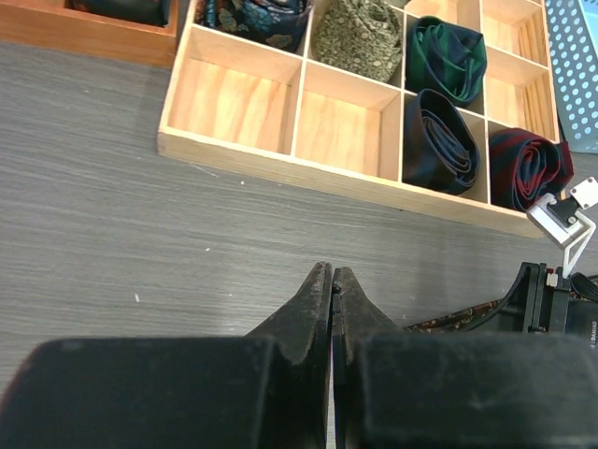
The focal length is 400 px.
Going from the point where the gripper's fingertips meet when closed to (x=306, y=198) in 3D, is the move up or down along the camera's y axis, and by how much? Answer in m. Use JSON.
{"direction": "up", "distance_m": 0.045}

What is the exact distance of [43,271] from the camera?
1.086 ft

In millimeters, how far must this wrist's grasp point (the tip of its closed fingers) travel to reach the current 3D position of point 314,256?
245

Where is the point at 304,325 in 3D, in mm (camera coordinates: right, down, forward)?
(1, 23, 90)

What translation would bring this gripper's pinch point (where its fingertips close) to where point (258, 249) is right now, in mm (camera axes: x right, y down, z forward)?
(-48, 4, 232)

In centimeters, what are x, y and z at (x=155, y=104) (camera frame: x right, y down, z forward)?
(-13.3, -11.3, 39.2)

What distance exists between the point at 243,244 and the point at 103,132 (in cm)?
15.7

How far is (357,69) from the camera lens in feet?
1.347

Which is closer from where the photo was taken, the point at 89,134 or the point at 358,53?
the point at 89,134

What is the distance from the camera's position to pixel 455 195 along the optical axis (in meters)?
0.415

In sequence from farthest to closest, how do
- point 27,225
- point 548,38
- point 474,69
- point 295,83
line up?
point 548,38 > point 474,69 > point 295,83 > point 27,225

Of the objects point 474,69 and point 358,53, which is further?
point 474,69

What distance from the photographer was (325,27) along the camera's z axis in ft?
1.387

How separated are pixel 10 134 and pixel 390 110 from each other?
1.143 feet

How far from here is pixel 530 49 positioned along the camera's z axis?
1.749ft

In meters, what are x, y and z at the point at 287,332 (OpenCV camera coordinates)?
(-0.002, 0.023, 0.086)

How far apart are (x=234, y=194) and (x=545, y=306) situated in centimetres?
27.9

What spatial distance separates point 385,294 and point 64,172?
30.8 centimetres

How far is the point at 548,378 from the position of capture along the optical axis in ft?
0.099

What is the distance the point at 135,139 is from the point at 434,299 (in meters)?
0.331

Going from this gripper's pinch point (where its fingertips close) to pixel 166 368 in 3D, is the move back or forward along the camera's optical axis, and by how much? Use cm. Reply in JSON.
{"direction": "back", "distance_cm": 11.5}

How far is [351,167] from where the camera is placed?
16.79 inches

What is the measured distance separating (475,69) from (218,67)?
28.6 centimetres

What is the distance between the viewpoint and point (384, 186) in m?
0.382

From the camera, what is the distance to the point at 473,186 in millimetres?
428

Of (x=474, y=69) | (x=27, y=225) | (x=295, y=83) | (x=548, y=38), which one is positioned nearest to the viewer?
(x=27, y=225)

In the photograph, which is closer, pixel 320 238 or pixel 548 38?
pixel 320 238
